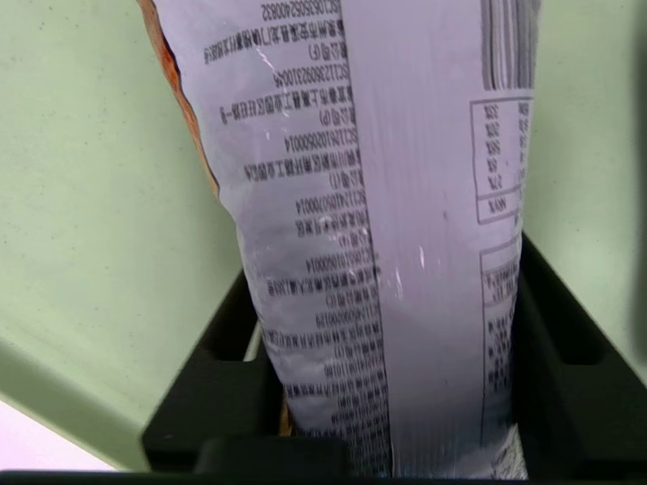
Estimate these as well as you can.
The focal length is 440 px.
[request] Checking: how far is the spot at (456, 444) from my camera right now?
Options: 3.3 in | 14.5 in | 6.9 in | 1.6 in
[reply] 3.3 in
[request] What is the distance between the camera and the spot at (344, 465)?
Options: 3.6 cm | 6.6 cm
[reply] 6.6 cm
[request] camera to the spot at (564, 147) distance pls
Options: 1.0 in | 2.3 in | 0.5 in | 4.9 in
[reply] 4.9 in
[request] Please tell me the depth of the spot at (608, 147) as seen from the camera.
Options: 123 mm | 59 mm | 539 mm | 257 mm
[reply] 123 mm
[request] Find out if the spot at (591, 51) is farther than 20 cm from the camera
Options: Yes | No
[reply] No
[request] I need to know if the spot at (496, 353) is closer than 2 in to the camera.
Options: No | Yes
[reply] No
